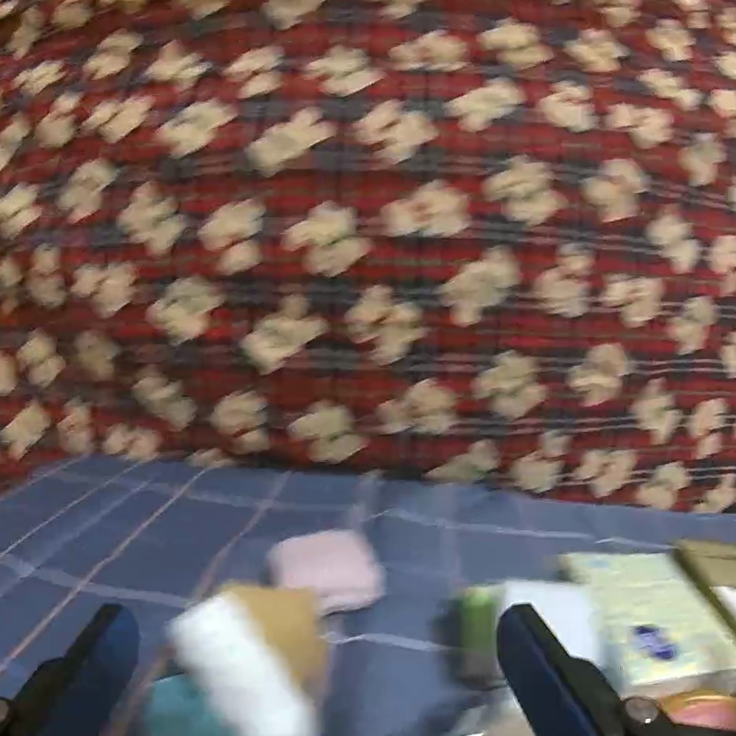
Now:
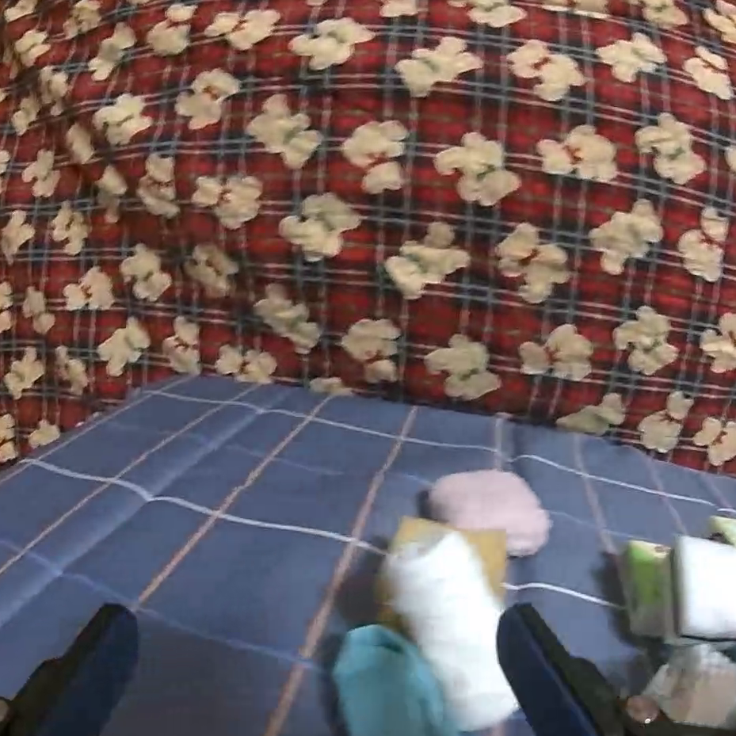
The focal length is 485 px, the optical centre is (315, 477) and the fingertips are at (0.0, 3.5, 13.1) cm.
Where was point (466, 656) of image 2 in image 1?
[244, 702]
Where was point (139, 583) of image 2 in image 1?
[10, 645]
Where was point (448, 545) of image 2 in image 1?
[218, 607]
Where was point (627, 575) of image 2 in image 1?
[466, 620]
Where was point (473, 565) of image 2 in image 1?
[246, 624]
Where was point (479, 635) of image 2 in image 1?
[262, 685]
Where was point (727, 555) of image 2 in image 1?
[559, 594]
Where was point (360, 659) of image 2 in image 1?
[158, 705]
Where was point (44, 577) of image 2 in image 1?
out of view
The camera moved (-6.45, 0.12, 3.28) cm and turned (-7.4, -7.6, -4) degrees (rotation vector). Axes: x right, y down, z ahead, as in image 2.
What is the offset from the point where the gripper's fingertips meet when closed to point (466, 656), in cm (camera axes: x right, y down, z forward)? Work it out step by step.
In image 1: (244, 702)
Lens distortion: too large to triangulate
Depth by eye ≈ 16.3 cm
Right of the camera ≈ 5.5 cm
Down from the camera ≈ 6.6 cm
Offset = (right, down, depth) - fingertips = (5.5, 6.6, 16.3) - (0.0, 3.5, 13.1) = (5.5, 3.1, 3.2) cm
Would the fingertips close on that exact spot? no
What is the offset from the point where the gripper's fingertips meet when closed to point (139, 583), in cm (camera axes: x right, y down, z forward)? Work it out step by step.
In image 1: (10, 645)
Lens distortion: too large to triangulate
Depth by eye ≈ 24.1 cm
Right of the camera ≈ -9.3 cm
Down from the camera ≈ 5.6 cm
Offset = (right, down, depth) - fingertips = (-9.3, 5.6, 24.1) - (0.0, 3.5, 13.1) = (-9.3, 2.1, 11.0) cm
Would the fingertips close on that exact spot? no
